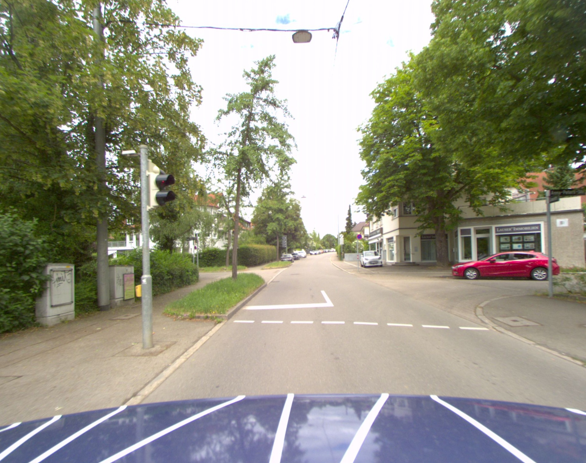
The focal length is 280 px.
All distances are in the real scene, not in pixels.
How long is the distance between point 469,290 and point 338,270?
54.4ft

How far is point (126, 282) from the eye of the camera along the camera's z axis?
9.41 meters

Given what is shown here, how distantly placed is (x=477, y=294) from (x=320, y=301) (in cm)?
622

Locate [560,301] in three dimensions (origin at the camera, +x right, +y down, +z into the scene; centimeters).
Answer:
(781, 206, 806)

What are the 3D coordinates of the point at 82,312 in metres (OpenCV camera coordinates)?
(-6.05, 2.35, 7.83)

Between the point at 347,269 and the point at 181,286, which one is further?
the point at 347,269

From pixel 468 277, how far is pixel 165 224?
18.4 meters

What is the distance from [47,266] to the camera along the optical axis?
663 centimetres

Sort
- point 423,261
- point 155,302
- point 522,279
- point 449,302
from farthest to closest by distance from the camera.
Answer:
point 423,261, point 522,279, point 155,302, point 449,302

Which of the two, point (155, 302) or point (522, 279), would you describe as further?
point (522, 279)

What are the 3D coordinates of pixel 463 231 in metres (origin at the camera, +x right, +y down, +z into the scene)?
(11.80, 0.07, 19.46)

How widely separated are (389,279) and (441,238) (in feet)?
17.9

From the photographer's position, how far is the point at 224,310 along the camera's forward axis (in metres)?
7.66

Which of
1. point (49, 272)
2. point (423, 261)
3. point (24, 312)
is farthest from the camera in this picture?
point (423, 261)

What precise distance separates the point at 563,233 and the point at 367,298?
580 inches

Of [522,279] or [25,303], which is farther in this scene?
[522,279]

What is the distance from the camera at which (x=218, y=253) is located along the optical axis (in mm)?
33958

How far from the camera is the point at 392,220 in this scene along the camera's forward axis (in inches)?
1070

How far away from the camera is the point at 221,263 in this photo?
111 feet

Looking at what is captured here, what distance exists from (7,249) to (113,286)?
138 inches

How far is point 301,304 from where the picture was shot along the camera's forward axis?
32.1 ft

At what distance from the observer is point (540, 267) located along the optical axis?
13.1 meters

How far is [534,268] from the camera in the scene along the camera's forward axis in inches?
519
